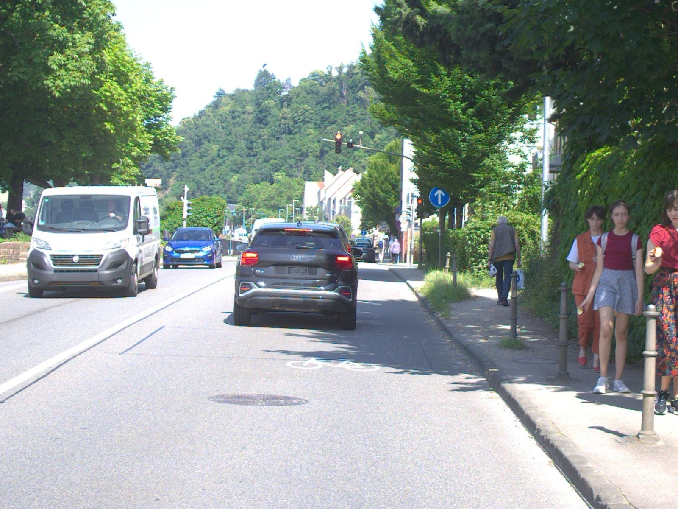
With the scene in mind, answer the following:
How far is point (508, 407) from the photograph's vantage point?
12.3 m

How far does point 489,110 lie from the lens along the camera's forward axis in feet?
122

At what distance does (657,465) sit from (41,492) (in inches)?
143

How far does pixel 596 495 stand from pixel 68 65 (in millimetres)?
41404

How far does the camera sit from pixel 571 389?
12691 millimetres

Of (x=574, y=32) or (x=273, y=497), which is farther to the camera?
(x=574, y=32)

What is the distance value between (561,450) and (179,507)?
3.28 meters

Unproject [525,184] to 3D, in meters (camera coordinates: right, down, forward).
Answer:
(4.71, -1.75, 36.71)

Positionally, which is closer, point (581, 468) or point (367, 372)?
point (581, 468)

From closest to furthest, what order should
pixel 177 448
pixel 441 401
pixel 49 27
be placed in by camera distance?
pixel 177 448, pixel 441 401, pixel 49 27

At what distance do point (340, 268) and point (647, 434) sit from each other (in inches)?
419

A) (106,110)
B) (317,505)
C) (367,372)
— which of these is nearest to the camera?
(317,505)

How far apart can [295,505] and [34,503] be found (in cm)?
136

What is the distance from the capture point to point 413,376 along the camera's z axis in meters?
14.5

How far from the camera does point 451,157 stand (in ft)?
123

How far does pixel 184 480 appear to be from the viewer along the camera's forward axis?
27.5ft

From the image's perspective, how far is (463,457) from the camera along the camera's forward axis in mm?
9452

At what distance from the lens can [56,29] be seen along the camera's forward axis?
156 ft

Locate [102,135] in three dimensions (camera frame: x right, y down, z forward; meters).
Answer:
(-11.40, -5.69, 69.72)

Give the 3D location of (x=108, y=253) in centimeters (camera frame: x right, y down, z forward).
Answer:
(-436, -2, 2740)

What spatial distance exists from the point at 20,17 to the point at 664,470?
41540 mm

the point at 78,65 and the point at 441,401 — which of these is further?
the point at 78,65

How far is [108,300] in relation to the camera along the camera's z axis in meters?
25.2
